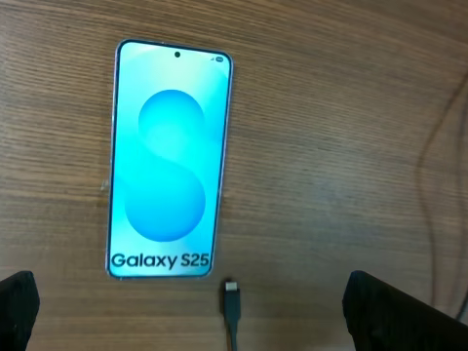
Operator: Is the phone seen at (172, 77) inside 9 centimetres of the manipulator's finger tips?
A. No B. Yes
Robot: A.
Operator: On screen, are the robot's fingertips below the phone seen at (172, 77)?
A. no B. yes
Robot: B.
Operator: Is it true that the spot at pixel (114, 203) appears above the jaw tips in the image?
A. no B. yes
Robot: B.
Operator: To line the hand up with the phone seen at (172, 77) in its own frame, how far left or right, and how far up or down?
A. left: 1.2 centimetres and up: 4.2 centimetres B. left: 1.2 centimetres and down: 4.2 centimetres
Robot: A.
